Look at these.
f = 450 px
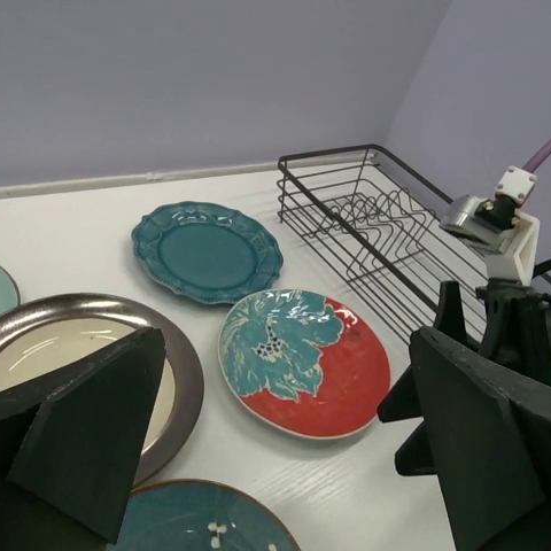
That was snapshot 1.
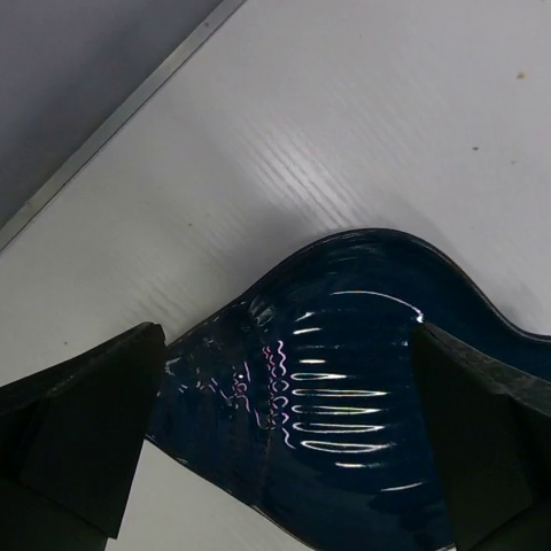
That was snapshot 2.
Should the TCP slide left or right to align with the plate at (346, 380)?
Right
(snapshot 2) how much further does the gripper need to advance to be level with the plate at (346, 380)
1.8 centimeters
